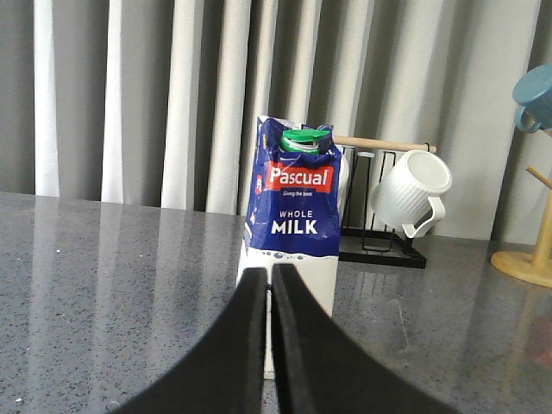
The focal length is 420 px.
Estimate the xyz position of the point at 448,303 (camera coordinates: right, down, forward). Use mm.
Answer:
(208, 140, 517)

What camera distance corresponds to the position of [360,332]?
1.379ft

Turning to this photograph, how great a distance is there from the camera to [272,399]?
0.292m

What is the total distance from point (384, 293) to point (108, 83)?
555mm

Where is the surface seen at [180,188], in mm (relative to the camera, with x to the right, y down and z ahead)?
(-173, 1, 765)

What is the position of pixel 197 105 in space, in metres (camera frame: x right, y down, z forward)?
(-0.140, -0.145, 0.745)

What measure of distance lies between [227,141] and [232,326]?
68.0 cm

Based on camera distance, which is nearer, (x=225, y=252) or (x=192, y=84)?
(x=225, y=252)

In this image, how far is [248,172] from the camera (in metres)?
0.770

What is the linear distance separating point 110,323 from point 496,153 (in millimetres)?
714

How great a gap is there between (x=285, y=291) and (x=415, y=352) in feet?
1.141

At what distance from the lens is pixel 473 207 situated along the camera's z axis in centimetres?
82.0

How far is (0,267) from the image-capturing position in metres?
0.465

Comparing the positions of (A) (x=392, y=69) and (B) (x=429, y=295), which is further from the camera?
(A) (x=392, y=69)

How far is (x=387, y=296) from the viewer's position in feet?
1.680

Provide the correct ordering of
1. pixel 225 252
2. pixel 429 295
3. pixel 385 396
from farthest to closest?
pixel 225 252
pixel 429 295
pixel 385 396

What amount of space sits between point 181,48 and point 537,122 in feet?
1.863

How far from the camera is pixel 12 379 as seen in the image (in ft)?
0.981

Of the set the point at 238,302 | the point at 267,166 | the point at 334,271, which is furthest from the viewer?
the point at 334,271

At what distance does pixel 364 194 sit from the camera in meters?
0.778

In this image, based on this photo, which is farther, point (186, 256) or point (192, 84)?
point (192, 84)

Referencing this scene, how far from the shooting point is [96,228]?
0.624 meters

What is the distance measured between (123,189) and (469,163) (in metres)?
0.642
